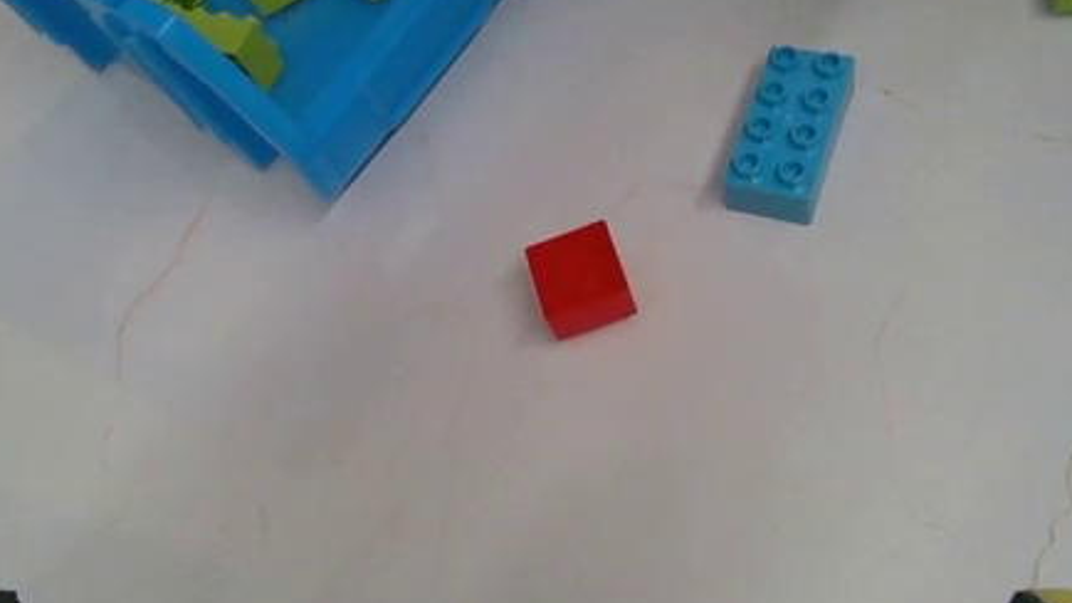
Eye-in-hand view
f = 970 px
direction to move the small red brick at (579, 278) to reach the light blue brick at (789, 134), left or right: right
Toward the light blue brick at (789, 134), the small red brick at (579, 278) must move in the image in this vertical direction: up.
